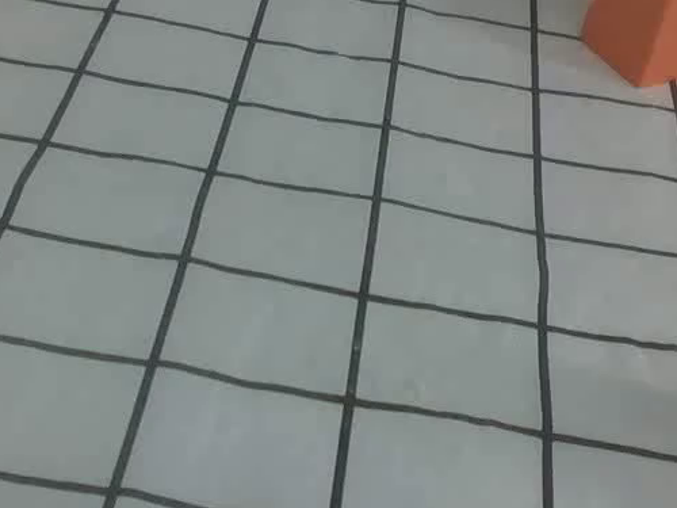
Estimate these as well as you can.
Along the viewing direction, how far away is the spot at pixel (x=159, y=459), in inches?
Somewhere near 10.7 inches.
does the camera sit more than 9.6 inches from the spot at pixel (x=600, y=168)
Yes
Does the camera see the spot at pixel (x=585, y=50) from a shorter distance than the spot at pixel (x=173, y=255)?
No
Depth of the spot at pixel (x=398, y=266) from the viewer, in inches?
About 13.2 inches from the camera.
